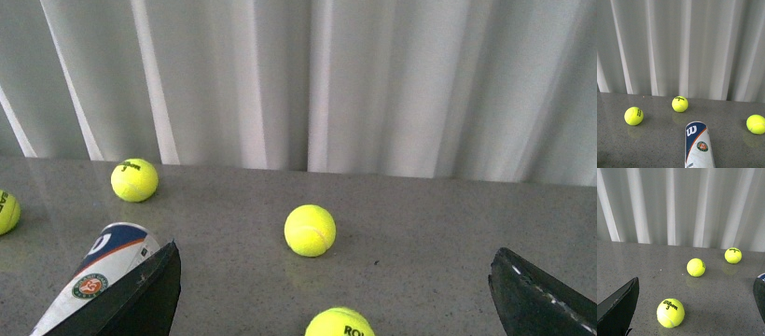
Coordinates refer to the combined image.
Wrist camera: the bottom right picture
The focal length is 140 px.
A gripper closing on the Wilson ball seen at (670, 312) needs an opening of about 6.9 centimeters.
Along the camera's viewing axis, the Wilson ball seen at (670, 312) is 31.8 centimeters out.
